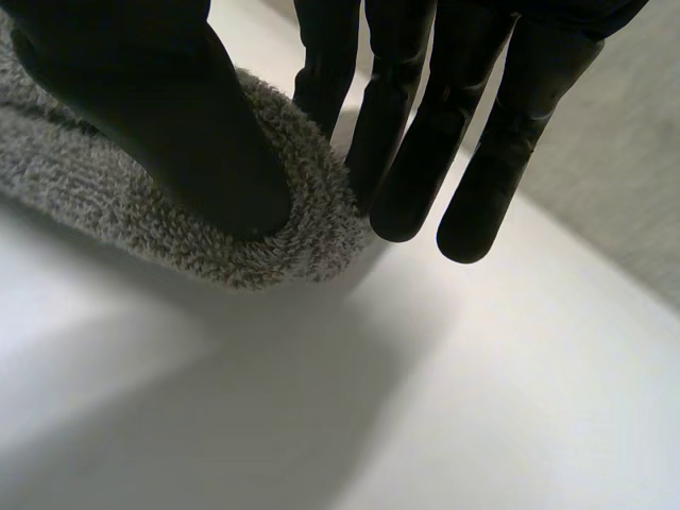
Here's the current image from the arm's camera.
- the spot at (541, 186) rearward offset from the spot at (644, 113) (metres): 0.076
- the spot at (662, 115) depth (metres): 0.486
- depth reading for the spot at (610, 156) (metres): 0.521
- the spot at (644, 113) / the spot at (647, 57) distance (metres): 0.062
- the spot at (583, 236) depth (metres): 0.554
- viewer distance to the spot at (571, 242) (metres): 0.553
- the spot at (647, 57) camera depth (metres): 0.483
